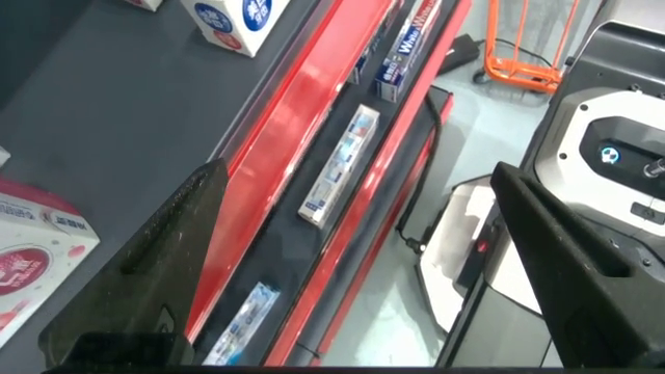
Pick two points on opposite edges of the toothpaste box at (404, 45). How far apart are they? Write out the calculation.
Physical span ≈ 4.8 cm
Edges: (395, 41), (419, 53)
Span in pixels = sqrt((419 - 395)^2 + (53 - 41)^2) = 27 px
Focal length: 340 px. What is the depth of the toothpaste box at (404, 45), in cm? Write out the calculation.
Distance = focal length * physical span / span in pixels = 340 * 4.8 / 27 = 60.4 cm
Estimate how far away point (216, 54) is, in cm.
20.8
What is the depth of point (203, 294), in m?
0.197
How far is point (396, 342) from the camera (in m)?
0.943
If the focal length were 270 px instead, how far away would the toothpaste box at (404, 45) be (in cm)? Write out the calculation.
Distance = focal length * physical span / span in pixels = 270 * 4.8 / 27 = 48.0 cm
